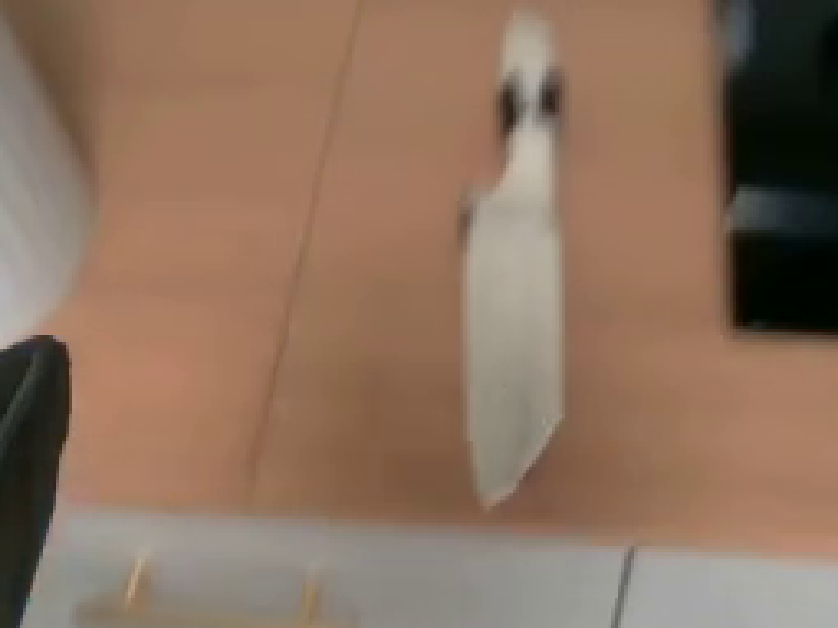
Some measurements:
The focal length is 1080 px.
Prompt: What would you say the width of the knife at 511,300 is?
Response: 1.7 inches wide.

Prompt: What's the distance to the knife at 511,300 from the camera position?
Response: That's 18.0 inches.

